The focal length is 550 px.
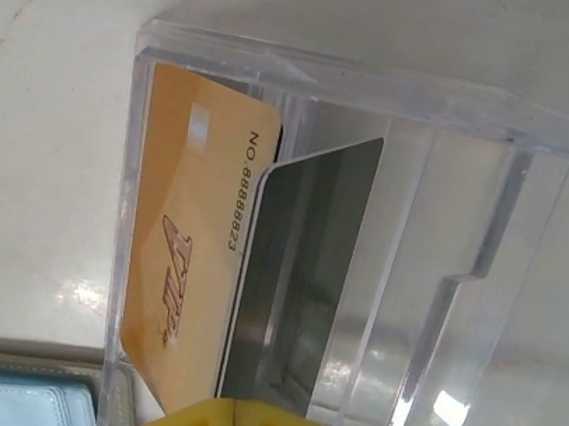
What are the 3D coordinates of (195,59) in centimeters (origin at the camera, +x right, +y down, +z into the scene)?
(-2.4, -4.0, 14.5)

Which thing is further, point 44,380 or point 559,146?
point 44,380

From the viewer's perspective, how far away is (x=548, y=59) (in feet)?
0.441

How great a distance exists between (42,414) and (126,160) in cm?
9.3

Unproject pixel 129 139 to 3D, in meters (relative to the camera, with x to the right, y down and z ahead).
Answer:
(-0.044, -0.021, 0.154)

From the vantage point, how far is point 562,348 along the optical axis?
0.155 metres

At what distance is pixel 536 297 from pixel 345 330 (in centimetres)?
5.1

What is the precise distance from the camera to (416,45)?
5.39 inches

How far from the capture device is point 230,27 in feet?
0.463

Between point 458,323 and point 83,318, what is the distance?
0.116 meters

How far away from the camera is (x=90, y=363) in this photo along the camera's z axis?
0.181m

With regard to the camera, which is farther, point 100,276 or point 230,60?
point 100,276

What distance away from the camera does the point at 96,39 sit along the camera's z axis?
14.7 cm

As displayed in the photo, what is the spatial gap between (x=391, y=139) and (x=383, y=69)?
1.8cm

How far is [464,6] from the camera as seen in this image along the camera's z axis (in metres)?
0.133

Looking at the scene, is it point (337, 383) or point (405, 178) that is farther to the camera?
point (337, 383)

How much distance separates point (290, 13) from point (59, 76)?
0.067m

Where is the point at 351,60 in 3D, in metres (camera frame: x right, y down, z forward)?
(0.016, -0.038, 0.140)

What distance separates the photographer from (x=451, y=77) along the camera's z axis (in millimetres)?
138

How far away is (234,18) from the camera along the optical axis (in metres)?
0.140
